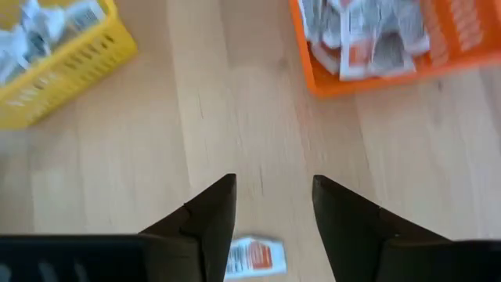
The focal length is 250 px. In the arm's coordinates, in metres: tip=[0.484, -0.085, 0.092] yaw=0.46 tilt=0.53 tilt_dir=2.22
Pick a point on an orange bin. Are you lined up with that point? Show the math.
Orange bin: at (462, 20)
Where the gripper would land: (279, 187)
Offset right in the image ≈ 0.128 m
Offset up in the image ≈ 0.112 m
Image right, in the arm's axes = (cos(yaw), sin(yaw)) = (cos(0.46), sin(0.46)) = (0.896, 0.444)
Image up, in the arm's axes = (-sin(yaw), cos(yaw)) = (-0.444, 0.896)
Move = offset right × image right + offset up × image up = 0.128 × (0.896, 0.444) + 0.112 × (-0.444, 0.896) = (0.065, 0.157) m
Target = tip + move = (0.484, -0.085) + (0.065, 0.157) = (0.549, 0.072) m
Length of the move = √(0.065² + 0.157²) = 0.170 m
Lined up (within 0.02 m)? 0.170 ≥ 0.02, so no
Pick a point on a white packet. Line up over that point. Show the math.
White packet: at (256, 257)
Where the gripper would land: (279, 187)
Offset right in the image ≈ -0.018 m
Offset up in the image ≈ -0.052 m
Image right, in the arm's axes = (cos(yaw), sin(yaw)) = (cos(0.46), sin(0.46)) = (0.896, 0.444)
Image up, in the arm's axes = (-sin(yaw), cos(yaw)) = (-0.444, 0.896)
Move = offset right × image right + offset up × image up = -0.018 × (0.896, 0.444) + (-0.052) × (-0.444, 0.896) = (0.007, -0.055) m
Target = tip + move = (0.484, -0.085) + (0.007, -0.055) = (0.491, -0.140) m
Length of the move = √(0.007² + (-0.055)²) = 0.055 m
Lined up already (within 0.02 m)? 0.055 ≥ 0.02, so no
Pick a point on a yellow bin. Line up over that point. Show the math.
Yellow bin: at (88, 58)
Where the gripper would land: (279, 187)
Offset right in the image ≈ -0.136 m
Offset up in the image ≈ 0.093 m
Image right, in the arm's axes = (cos(yaw), sin(yaw)) = (cos(0.46), sin(0.46)) = (0.896, 0.444)
Image up, in the arm's axes = (-sin(yaw), cos(yaw)) = (-0.444, 0.896)
Move = offset right × image right + offset up × image up = -0.136 × (0.896, 0.444) + 0.093 × (-0.444, 0.896) = (-0.163, 0.023) m
Target = tip + move = (0.484, -0.085) + (-0.163, 0.023) = (0.321, -0.062) m
Length of the move = √((-0.163)² + 0.023²) = 0.165 m
Lined up already (within 0.02 m)? 0.165 ≥ 0.02, so no
